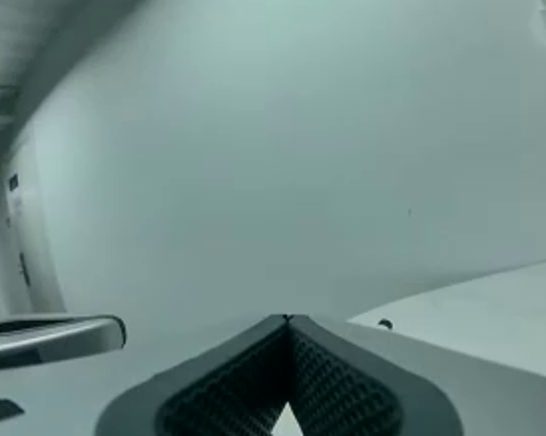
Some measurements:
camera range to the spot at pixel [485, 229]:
0.697m
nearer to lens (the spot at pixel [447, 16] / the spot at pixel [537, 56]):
The spot at pixel [537, 56]
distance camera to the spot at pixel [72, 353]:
0.147m
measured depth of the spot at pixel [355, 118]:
0.816m
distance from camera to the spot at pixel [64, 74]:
1.664m
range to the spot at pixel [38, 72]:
1.911m
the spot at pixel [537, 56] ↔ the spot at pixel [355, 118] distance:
0.528m
